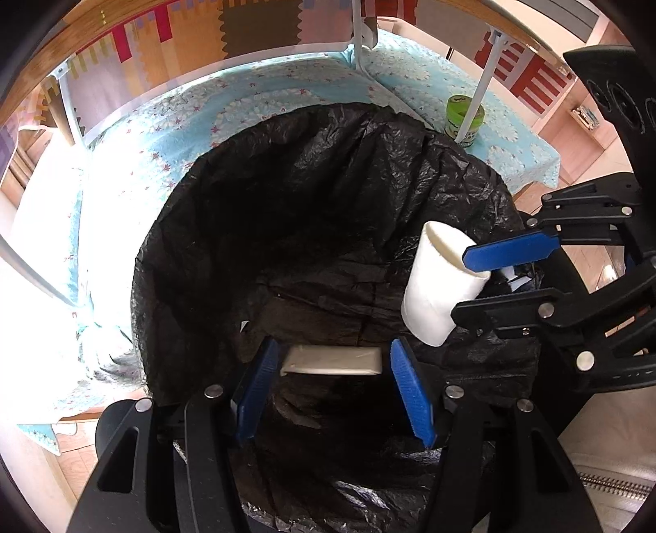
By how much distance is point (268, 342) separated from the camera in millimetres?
106

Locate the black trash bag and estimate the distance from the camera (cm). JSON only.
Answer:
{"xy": [328, 185], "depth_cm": 17.0}

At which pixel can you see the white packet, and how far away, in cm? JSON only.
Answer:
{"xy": [333, 361], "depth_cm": 11.7}

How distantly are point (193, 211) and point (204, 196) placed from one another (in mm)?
10

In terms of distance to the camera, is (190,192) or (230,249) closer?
(190,192)

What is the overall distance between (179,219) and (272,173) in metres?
0.063

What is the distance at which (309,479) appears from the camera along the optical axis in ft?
0.340

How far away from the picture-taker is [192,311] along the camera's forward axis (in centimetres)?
12.3

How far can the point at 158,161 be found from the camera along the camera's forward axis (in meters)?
0.282

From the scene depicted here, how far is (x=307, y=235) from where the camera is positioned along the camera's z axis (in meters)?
0.210

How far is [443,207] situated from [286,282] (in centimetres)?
14.7

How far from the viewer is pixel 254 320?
0.210 meters

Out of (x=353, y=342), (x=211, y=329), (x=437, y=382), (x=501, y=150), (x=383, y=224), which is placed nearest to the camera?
(x=437, y=382)

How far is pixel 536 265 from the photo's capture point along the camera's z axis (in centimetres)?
13.2

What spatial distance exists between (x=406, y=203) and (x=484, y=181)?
0.197ft

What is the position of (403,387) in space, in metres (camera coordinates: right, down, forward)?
(0.028, 0.043, 0.093)

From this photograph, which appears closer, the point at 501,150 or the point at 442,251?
the point at 442,251

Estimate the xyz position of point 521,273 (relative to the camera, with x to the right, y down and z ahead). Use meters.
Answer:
(0.123, -0.005, 0.133)

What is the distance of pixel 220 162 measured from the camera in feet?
0.371
